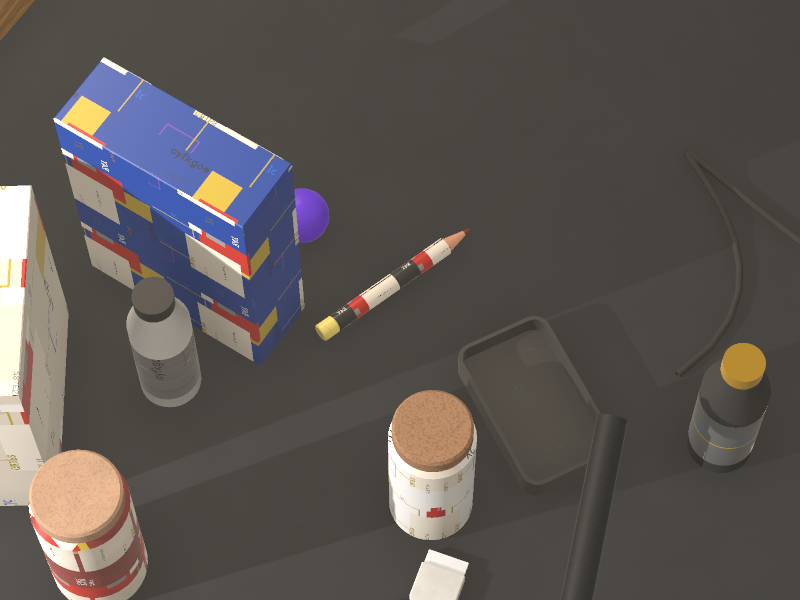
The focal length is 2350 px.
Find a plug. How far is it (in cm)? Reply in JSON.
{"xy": [439, 578], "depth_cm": 171.4}
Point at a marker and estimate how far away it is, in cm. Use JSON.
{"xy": [388, 286], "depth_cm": 181.4}
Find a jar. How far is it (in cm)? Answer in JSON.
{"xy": [88, 527], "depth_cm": 158.5}
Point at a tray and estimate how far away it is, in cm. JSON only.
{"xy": [531, 403], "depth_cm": 178.2}
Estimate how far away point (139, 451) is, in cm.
176.9
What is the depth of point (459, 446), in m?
1.612
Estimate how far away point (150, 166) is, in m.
1.617
